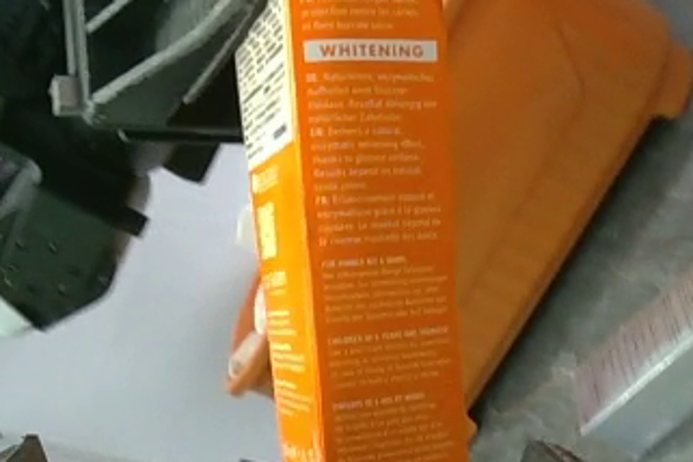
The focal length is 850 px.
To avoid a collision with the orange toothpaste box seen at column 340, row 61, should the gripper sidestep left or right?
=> Left
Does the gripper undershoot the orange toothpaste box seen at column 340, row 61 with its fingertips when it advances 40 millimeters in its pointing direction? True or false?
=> True
